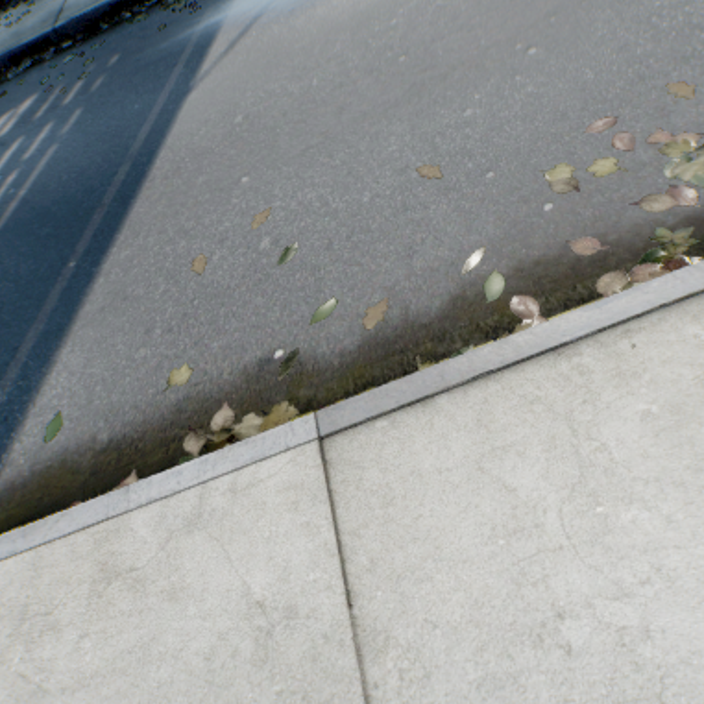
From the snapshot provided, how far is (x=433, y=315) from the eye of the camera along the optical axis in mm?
2625

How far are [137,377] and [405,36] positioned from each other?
128 inches

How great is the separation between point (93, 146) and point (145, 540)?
434 centimetres

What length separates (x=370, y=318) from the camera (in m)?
2.75

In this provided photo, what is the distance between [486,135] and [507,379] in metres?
1.87

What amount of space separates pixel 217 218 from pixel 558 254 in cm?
219

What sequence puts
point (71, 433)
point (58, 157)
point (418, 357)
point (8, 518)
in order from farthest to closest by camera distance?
point (58, 157) > point (71, 433) > point (8, 518) > point (418, 357)

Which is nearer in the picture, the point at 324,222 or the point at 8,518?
the point at 8,518

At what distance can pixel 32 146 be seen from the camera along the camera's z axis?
19.6 feet

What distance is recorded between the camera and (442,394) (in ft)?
6.83

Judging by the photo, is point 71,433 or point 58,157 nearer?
point 71,433

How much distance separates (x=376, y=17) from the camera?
496 centimetres

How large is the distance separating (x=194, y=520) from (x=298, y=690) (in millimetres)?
743

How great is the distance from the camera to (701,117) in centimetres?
281

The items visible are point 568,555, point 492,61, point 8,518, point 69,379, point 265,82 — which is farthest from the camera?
point 265,82

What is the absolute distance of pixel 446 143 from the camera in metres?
3.45

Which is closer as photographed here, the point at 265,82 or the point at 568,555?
the point at 568,555

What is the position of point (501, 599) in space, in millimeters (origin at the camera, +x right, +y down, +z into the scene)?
(414, 682, 1567)

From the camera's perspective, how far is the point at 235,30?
6.00 meters

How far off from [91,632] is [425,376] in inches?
57.1

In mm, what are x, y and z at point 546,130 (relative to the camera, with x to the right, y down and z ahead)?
(1041, -1172, 3186)

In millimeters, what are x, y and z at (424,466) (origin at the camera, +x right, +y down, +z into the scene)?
(242, 381, 1923)

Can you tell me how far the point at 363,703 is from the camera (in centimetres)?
153
